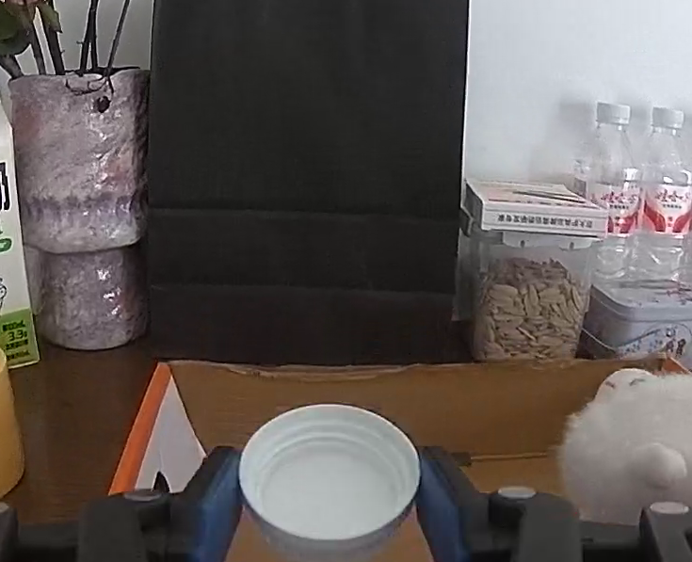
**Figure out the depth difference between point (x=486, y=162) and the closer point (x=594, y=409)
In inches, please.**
18.2

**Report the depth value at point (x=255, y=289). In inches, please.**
22.5

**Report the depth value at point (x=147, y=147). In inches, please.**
22.2

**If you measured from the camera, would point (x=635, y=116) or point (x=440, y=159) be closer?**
point (x=440, y=159)

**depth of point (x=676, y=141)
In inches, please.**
24.9

